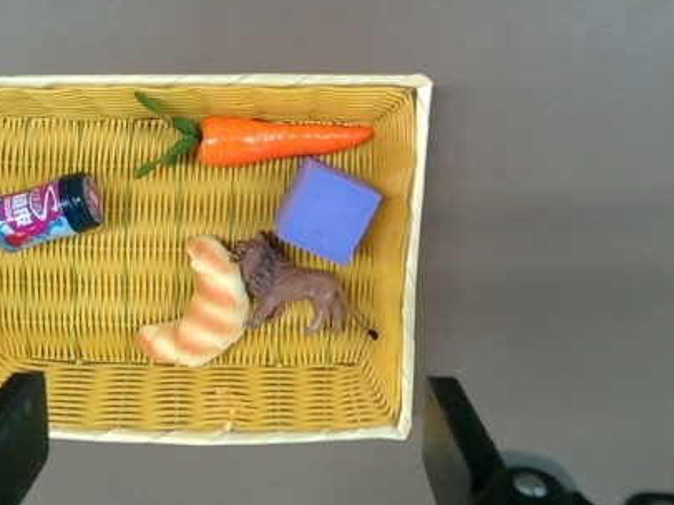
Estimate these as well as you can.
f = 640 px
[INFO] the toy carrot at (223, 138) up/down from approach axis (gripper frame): 0.034 meters up
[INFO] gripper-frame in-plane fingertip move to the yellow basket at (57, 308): 0.185 meters to the left, 0.119 meters down
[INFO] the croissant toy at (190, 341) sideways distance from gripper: 0.064 meters to the left
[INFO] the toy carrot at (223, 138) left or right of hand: left
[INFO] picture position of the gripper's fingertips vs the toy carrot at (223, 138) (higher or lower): lower
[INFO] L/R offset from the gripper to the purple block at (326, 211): 0.046 meters to the right
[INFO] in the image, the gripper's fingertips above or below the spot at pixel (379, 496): above
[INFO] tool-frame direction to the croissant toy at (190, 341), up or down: down
